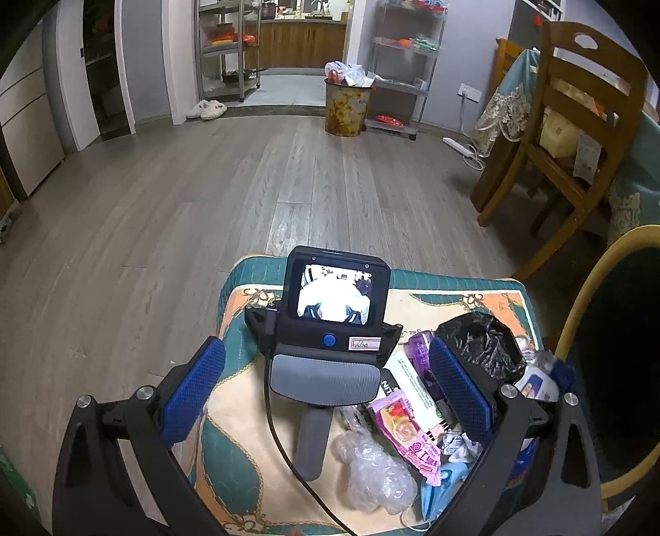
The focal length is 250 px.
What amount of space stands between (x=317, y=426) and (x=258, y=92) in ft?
7.78

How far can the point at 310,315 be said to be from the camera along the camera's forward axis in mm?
195

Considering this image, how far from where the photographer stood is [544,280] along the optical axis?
0.73 m

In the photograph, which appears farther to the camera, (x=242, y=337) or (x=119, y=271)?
(x=119, y=271)

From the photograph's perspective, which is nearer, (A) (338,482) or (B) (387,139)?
(A) (338,482)

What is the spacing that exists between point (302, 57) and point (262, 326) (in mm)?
3263

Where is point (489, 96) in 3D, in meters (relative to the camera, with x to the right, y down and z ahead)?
(1.041, -1.121, 1.097)

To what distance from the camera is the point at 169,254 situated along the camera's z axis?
0.65 m

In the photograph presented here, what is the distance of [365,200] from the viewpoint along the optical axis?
868 mm

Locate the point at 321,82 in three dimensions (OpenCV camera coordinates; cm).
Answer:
(-6.0, -194.1, 211.0)

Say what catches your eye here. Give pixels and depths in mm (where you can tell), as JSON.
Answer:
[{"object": "quilted cushion", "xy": [231, 445], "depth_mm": 214}, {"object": "pink snack wrapper", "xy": [406, 435], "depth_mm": 216}, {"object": "crumpled clear plastic wrap", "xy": [371, 470]}, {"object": "purple bottle", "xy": [421, 355], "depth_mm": 286}, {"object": "black plastic bag", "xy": [479, 340], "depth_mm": 262}]

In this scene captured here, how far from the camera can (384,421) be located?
223 millimetres

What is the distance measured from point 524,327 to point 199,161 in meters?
1.27

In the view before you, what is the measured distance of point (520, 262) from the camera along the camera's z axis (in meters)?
0.77

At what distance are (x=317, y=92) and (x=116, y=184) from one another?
171.2 cm

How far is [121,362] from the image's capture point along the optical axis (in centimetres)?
44.0

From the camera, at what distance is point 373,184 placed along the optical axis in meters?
0.94
